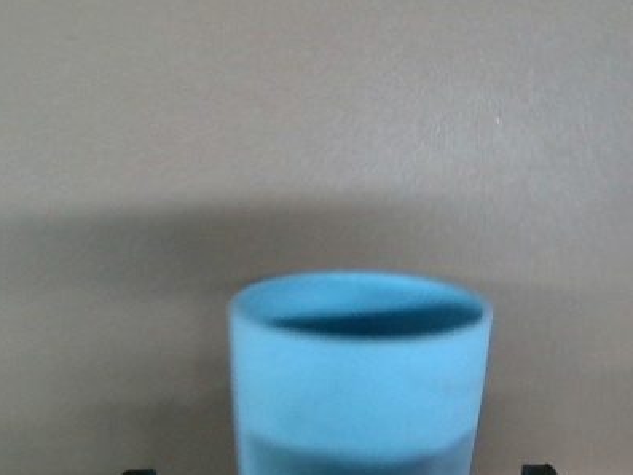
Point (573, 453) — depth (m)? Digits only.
0.213
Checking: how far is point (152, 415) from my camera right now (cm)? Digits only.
22.6
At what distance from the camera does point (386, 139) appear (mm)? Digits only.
212
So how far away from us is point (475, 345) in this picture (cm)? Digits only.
16.9
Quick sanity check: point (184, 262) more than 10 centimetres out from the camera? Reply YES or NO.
YES
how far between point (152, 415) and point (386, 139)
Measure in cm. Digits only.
12.9
